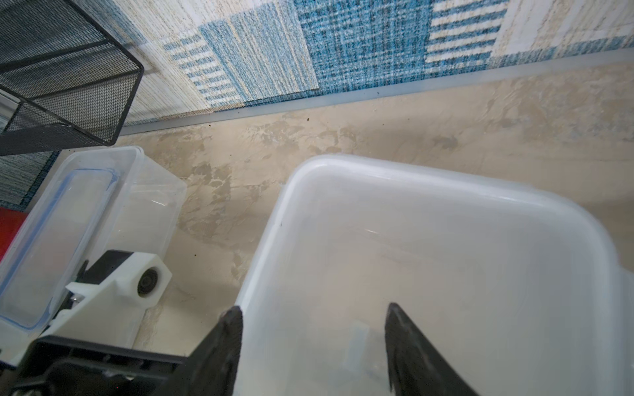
Pixel (233, 370) is how far from the camera? No need to be exact. Answer: Roughly 3 in.
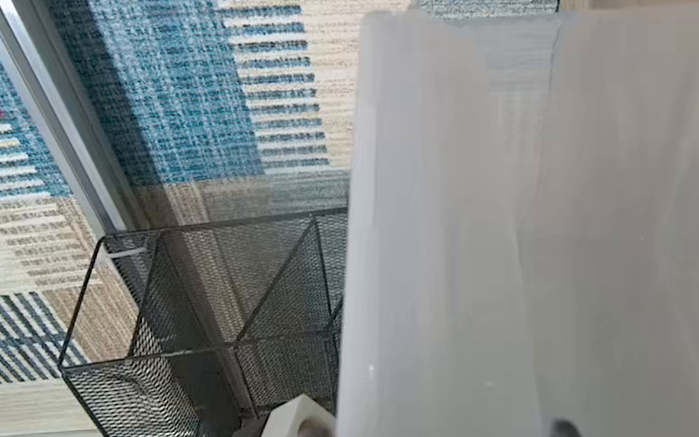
Pixel (113, 343) is how far from the camera? No need to be exact. Answer: Roughly 31 in.
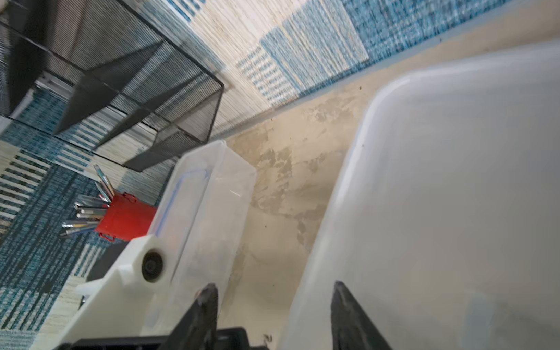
Pixel (357, 42) is how far from the camera? No need to be exact. Answer: Roughly 13 in.
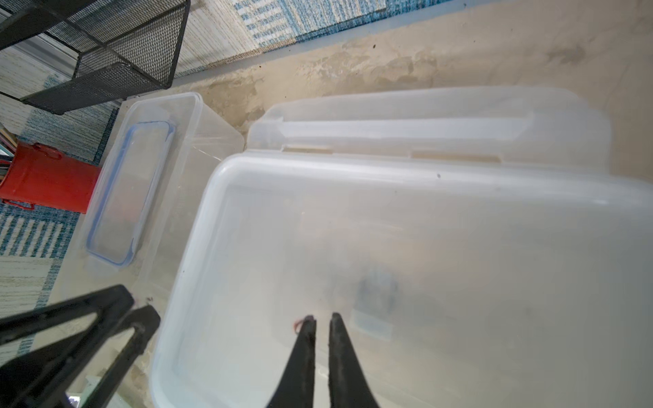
Pixel (340, 32) is how far from the camera? No need to be exact. Answer: Roughly 13 in.
